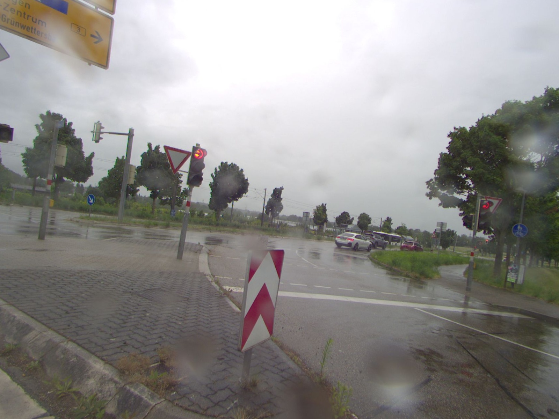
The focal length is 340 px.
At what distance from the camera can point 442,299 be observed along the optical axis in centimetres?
1066

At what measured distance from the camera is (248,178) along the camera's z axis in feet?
168

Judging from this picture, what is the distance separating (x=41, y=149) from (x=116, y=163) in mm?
20622

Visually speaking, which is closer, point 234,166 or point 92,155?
point 92,155

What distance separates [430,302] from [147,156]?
39.8 metres

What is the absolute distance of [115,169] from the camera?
56.0 m

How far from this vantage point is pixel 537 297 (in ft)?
45.8

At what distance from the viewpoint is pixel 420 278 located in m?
15.3

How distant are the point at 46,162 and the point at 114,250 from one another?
104 feet

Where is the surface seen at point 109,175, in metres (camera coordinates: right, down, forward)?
(-27.25, -5.32, 55.75)

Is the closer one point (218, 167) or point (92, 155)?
point (92, 155)

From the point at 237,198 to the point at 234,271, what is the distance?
42.7m

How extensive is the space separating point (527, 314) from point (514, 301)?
1955mm

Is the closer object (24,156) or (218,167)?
(24,156)

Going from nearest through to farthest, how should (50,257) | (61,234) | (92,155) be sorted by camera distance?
(50,257)
(61,234)
(92,155)

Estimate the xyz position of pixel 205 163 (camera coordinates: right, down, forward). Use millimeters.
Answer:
(-2196, -1311, 10278)

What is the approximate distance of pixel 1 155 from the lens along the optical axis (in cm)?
734

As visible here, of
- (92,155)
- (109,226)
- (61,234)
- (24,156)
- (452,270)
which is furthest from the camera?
(92,155)

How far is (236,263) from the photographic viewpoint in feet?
38.9

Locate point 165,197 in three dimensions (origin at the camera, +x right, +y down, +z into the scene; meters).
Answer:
(-20.19, -2.00, 61.06)

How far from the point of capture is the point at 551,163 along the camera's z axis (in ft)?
51.2

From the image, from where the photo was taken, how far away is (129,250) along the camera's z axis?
34.4 feet

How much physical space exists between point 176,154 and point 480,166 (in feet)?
47.2
